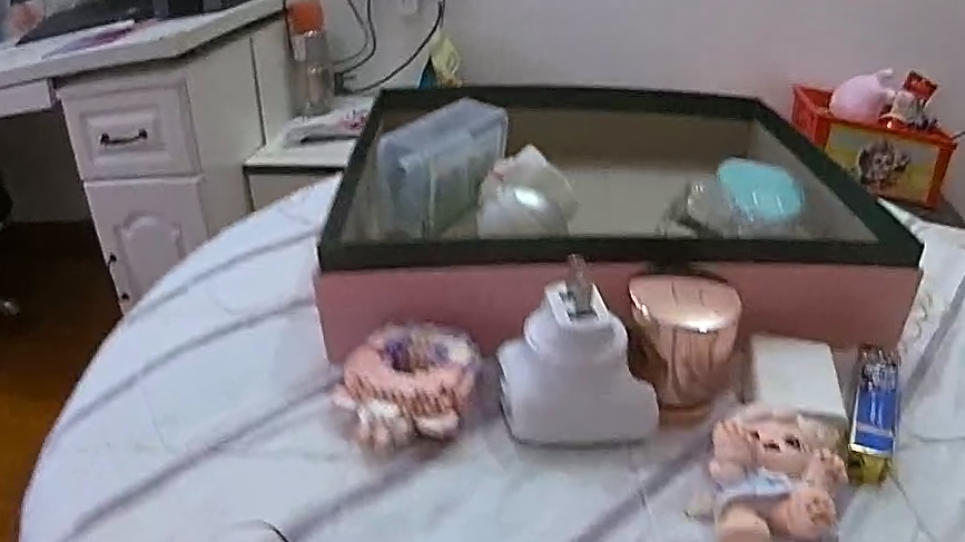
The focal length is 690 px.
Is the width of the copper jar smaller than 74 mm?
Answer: Yes
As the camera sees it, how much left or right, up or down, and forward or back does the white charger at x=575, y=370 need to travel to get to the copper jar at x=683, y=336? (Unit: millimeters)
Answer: 41 mm to the right; 12 mm up; 7 mm forward
